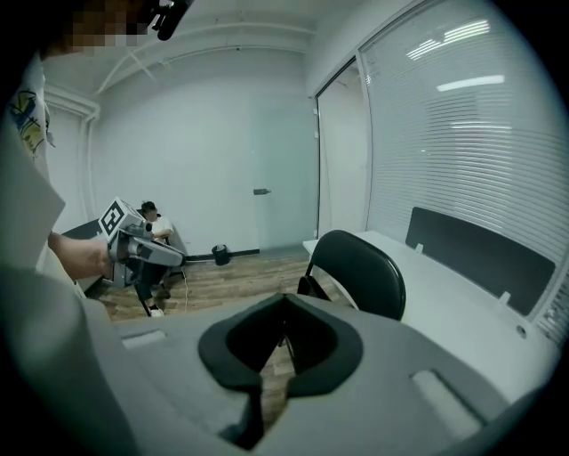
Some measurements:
[request] Measure the straight-line distance from pixel (356, 149) to pixel (196, 273).
[A] 588 cm
[B] 292 cm
[reply] B
[request] How far is it from pixel (198, 291) over to pixel (362, 306)?
[A] 107 cm
[B] 168 cm
[C] 43 cm
[D] 68 cm
[reply] B
[request] Pixel (362, 306): more than 60 cm from the lens or not?
[A] No
[B] Yes
[reply] A
[request] From the camera's point of view, is pixel (276, 238) or pixel (198, 291) farther away?
[A] pixel (198, 291)
[B] pixel (276, 238)
[reply] B
[request] What's the range from the camera to pixel (356, 149)?
[A] 86 cm
[B] 319 cm
[C] 166 cm
[reply] C
[request] Along the viewing direction, how far away is pixel (196, 273)?
[A] 84 cm
[B] 637 cm
[C] 324 cm
[D] 165 cm
[reply] D
[request] Give the depth of pixel (194, 187) relative to the camera.
[A] 162 cm
[B] 87 cm
[C] 25 cm
[D] 46 cm
[reply] A
[request] how far away is pixel (284, 225) from the camera in this shot
[A] 763 cm
[B] 381 cm
[C] 190 cm
[D] 95 cm
[reply] C
